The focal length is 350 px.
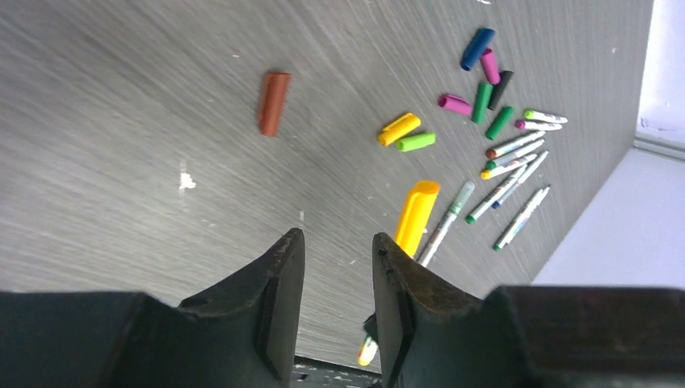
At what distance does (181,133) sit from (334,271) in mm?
198

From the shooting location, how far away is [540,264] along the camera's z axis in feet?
2.51

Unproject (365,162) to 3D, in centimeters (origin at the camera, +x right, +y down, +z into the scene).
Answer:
(2.0, -2.9, 30.7)

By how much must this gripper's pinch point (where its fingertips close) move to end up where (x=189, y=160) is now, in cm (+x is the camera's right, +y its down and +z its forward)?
(-9.2, -4.0, 6.6)

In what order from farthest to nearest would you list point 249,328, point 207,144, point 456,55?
point 456,55 → point 207,144 → point 249,328

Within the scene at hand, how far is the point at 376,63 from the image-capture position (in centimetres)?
26.9

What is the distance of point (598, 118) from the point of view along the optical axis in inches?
23.69

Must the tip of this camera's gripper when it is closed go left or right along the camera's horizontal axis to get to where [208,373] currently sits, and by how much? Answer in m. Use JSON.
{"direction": "left", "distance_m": 0.018}

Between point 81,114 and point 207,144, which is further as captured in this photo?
point 207,144

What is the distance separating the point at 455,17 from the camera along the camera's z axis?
29.8 centimetres

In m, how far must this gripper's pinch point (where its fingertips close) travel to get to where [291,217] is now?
0.14

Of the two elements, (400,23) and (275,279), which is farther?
(400,23)

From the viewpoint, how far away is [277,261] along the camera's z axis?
10.5 centimetres

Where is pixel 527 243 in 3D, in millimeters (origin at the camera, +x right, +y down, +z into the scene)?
(347, 89, 652)

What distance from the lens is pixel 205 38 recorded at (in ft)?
0.63

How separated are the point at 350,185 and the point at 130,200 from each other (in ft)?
0.55

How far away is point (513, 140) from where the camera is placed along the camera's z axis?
44.8cm

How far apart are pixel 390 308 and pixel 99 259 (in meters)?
0.20

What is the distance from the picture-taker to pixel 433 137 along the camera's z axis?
13.10 inches

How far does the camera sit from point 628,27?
20.35 inches

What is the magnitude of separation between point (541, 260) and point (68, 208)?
828 mm

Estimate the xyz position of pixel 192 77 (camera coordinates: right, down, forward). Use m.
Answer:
(-0.085, -0.067, 0.197)

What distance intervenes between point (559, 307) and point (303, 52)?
22.8cm

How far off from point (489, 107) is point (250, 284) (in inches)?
14.04

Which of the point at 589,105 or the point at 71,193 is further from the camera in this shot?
the point at 589,105

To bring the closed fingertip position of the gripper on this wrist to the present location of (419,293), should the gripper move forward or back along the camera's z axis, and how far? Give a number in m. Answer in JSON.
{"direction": "back", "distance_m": 0.069}

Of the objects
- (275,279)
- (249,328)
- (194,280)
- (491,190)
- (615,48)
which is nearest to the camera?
(249,328)
